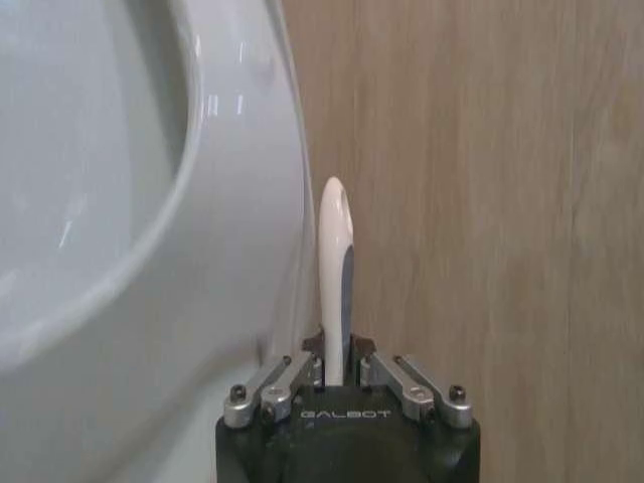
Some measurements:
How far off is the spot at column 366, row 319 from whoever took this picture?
0.571 meters
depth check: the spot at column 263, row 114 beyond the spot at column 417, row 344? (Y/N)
N
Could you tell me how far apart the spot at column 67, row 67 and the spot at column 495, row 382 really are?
0.496 meters
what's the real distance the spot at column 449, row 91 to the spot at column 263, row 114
0.307 meters
